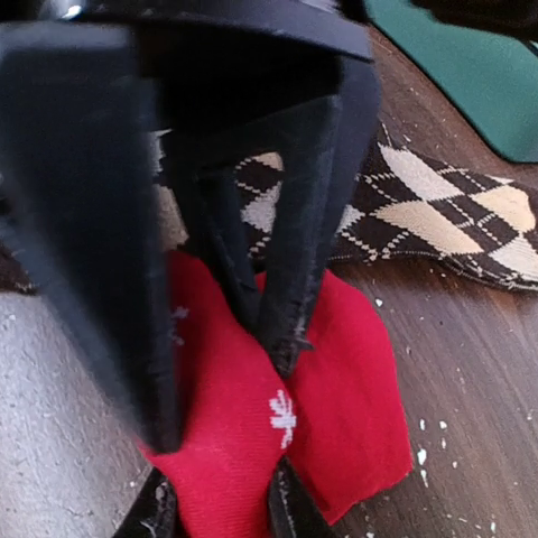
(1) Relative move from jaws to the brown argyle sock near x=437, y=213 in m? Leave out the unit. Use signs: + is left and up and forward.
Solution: [-0.099, +0.048, +0.089]
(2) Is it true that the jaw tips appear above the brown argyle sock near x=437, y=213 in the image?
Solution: no
